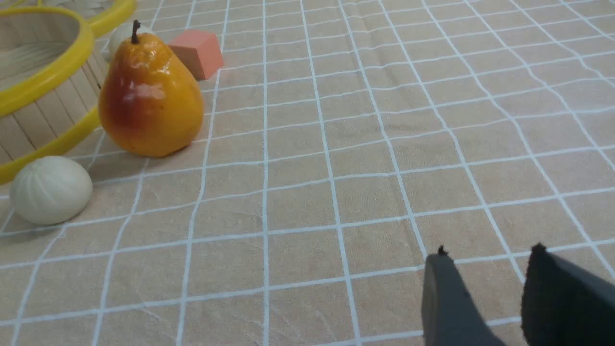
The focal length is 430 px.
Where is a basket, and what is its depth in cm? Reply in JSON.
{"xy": [43, 77], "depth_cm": 34.7}
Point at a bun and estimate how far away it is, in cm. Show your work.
Pixel: (51, 190)
Opposite edges: (35, 160), (66, 221)
Apparent size = sqrt((66 - 35)^2 + (221 - 160)^2) = 68 px
Physical size: about 4.8 cm
Depth = focal length * physical size / apparent size = 430 * 4.8 / 68 = 30.4 cm
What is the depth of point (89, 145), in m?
0.383
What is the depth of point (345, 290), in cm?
25.6
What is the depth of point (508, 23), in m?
0.462
